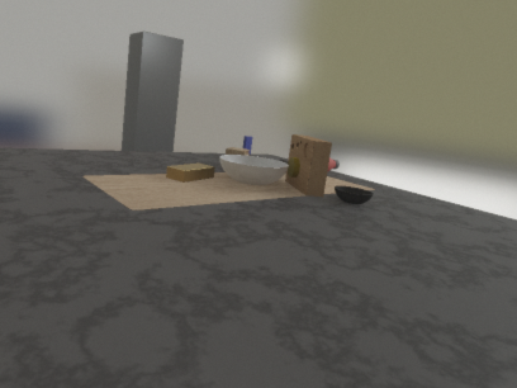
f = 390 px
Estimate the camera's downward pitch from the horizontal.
13°
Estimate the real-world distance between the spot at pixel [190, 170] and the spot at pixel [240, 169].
10.8 cm
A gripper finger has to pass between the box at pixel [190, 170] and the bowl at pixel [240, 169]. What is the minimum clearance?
1.5 cm
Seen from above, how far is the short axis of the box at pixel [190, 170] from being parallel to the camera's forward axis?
60°
